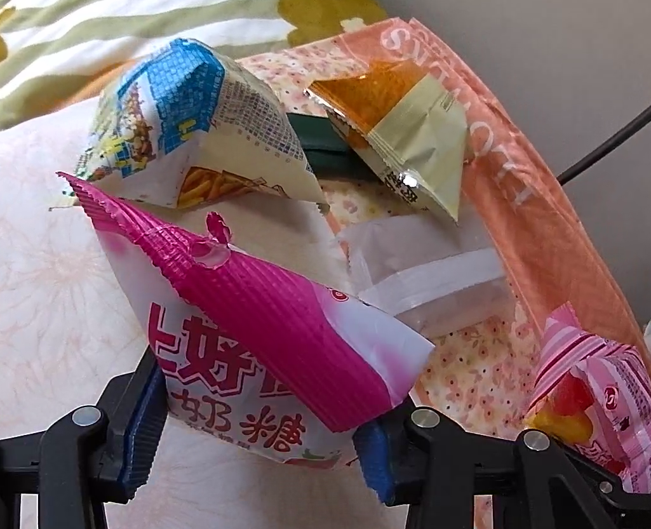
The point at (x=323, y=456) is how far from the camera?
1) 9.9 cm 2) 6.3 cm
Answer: 1
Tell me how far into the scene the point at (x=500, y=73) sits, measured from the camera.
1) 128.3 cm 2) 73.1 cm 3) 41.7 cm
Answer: 2
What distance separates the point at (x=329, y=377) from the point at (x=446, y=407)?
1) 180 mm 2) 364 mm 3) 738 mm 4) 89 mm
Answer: 1
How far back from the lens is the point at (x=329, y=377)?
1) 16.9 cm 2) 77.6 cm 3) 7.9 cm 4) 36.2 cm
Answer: 3
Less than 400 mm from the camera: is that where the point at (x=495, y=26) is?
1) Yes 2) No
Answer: 2
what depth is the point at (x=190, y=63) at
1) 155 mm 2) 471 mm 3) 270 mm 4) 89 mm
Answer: 1
